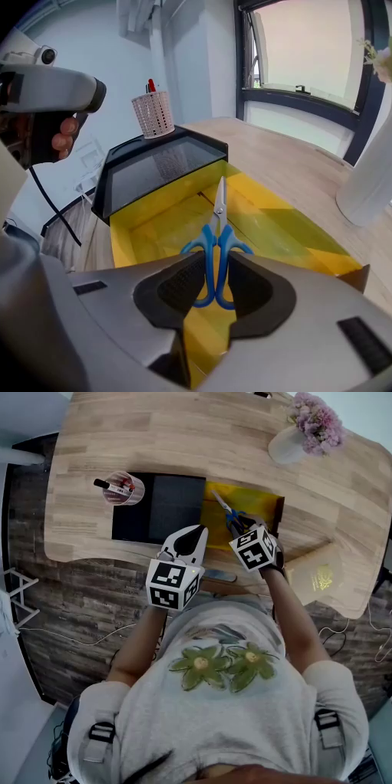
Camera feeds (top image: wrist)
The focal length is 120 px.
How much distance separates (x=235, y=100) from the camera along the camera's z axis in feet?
2.522

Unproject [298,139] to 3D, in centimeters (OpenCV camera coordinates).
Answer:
(40.8, -23.4, 32.7)

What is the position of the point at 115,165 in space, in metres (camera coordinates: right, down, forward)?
(-0.173, -0.063, 0.224)

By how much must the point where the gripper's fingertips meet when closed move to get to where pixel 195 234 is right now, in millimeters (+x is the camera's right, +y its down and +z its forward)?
(-14, 1, 48)

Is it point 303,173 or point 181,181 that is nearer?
point 181,181

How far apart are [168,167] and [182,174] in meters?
0.036

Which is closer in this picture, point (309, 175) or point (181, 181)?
point (181, 181)

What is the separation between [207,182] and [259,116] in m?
0.972

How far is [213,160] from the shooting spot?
0.562 feet

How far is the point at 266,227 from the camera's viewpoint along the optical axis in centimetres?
14.0

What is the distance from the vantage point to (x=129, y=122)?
1.315m

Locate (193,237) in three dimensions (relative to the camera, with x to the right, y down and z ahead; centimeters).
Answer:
(-0.3, 5.5, 15.2)

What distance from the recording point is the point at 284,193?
0.573 ft

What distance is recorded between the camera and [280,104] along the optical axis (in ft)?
1.695

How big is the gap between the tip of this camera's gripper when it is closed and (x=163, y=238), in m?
0.078

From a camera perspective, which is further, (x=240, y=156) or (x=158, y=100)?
(x=240, y=156)

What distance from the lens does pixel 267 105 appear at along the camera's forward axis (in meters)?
0.625

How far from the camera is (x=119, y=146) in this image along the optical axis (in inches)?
11.17

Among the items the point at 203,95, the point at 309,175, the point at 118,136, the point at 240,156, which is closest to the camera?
the point at 309,175

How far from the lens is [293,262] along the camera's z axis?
10.1cm

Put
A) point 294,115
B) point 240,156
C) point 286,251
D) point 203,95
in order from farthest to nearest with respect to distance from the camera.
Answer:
point 203,95, point 294,115, point 240,156, point 286,251

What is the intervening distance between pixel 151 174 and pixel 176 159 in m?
0.050

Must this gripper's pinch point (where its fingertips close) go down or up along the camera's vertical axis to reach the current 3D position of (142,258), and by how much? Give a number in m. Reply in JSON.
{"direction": "down", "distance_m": 0.030}

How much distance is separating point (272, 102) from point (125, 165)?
94.7cm

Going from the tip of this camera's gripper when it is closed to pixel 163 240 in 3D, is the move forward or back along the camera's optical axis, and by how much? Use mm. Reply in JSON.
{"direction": "forward", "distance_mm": 48}

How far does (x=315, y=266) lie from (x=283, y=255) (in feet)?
0.153

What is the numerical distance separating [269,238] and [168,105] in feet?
1.071
